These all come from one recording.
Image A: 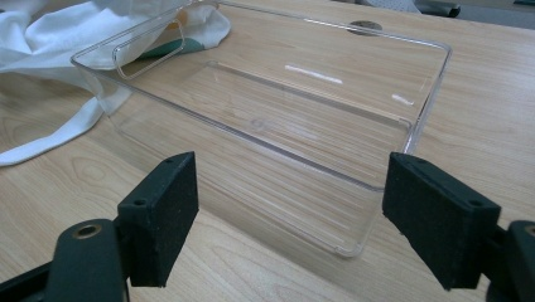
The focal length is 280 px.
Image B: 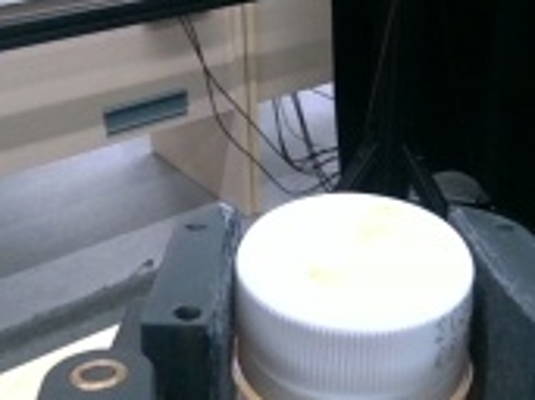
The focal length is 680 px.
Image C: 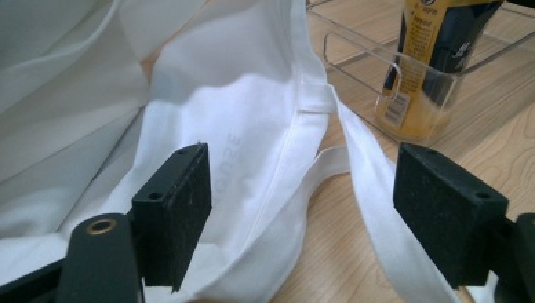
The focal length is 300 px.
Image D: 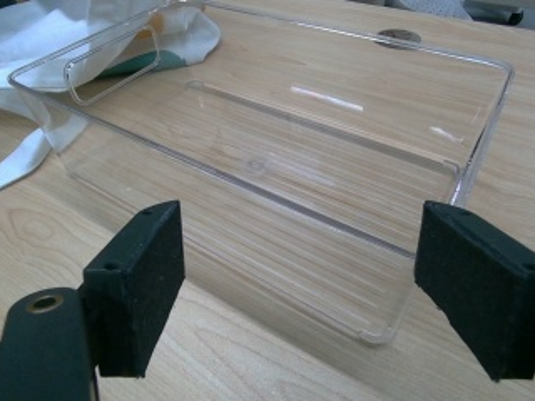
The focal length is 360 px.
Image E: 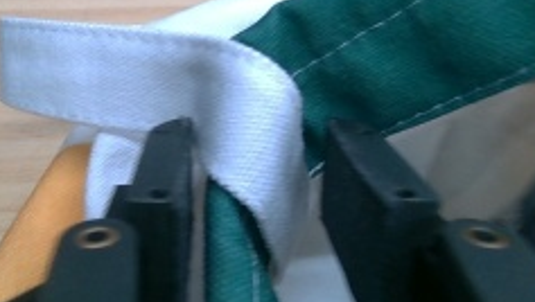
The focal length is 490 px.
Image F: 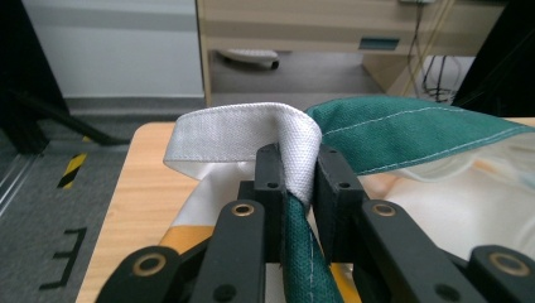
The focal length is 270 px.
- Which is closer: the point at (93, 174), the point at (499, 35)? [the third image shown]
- the point at (93, 174)
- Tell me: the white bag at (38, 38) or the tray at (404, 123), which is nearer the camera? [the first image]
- the tray
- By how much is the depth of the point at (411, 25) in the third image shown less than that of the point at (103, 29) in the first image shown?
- 129 mm
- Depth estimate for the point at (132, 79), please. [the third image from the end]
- 363 mm
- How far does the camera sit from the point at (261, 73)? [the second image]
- 1751 mm
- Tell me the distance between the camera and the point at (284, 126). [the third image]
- 231 mm
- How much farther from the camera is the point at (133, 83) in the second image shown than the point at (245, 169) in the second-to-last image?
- 1473 mm
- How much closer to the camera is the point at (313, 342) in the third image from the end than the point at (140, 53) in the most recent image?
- 1083 mm
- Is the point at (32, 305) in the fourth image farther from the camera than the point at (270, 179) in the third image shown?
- no
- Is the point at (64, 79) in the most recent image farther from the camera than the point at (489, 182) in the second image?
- no
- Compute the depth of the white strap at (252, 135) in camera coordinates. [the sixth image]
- 109 mm
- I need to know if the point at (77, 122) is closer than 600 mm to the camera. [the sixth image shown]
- no
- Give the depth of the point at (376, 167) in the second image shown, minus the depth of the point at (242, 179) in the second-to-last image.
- 1542 mm
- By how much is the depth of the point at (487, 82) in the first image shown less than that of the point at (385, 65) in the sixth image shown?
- 1502 mm
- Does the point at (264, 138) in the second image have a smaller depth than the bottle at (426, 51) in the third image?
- no
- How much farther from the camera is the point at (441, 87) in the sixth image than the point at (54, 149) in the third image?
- 1523 mm
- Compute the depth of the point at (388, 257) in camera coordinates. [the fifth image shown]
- 73 mm
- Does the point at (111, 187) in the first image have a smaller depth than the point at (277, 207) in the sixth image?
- no
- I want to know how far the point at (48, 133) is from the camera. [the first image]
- 282 mm
